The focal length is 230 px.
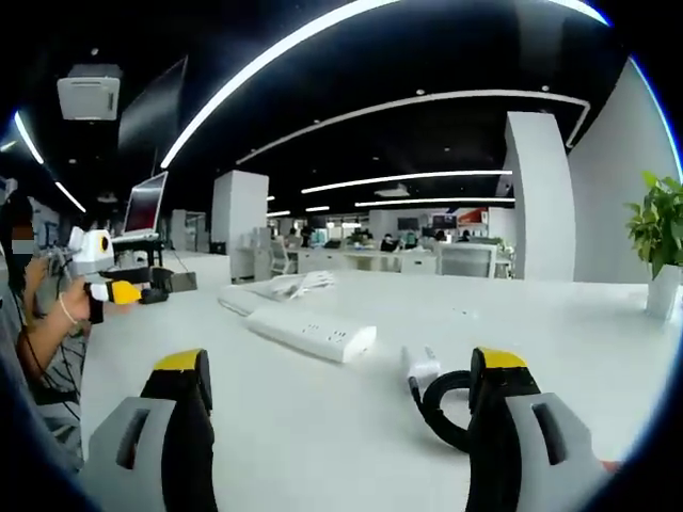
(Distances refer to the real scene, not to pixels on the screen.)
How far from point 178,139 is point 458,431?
4310mm

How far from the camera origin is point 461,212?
184.62 inches

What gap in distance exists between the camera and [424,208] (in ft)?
16.47

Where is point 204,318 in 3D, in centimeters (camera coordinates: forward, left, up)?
(40.7, 28.6, -13.2)

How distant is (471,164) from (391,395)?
15.555 ft

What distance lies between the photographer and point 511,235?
13.625 ft

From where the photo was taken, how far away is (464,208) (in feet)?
15.28

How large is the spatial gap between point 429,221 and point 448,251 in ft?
12.41

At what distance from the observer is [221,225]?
4785mm

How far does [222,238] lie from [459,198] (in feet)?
18.37

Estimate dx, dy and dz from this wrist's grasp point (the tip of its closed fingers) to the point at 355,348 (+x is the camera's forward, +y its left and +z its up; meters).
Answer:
(0.160, -0.011, -0.068)

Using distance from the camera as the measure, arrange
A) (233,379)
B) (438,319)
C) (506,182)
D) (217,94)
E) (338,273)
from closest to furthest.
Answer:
(233,379), (438,319), (338,273), (217,94), (506,182)

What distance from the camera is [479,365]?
0.08m

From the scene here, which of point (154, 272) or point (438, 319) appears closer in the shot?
point (154, 272)

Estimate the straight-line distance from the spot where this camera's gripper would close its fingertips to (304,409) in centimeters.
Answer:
11.9

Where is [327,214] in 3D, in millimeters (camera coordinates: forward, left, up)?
(5424, 294, 1008)

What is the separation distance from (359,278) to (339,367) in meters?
0.69

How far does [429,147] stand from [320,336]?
4035 mm

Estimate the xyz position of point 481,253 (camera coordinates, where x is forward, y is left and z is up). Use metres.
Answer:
(1.342, -0.982, 0.022)

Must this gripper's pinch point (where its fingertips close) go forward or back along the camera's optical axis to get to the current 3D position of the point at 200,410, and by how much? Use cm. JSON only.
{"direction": "back", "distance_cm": 7.4}

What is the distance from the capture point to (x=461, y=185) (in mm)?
4589

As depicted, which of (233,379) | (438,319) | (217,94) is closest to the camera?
(233,379)

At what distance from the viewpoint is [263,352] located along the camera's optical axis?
29.6 centimetres

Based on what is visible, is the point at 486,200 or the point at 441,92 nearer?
the point at 441,92

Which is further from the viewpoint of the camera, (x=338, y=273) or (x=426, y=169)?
(x=426, y=169)

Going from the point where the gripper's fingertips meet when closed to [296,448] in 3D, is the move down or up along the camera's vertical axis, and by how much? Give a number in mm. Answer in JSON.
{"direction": "down", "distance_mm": 99}

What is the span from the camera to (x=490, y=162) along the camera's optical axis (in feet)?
11.04
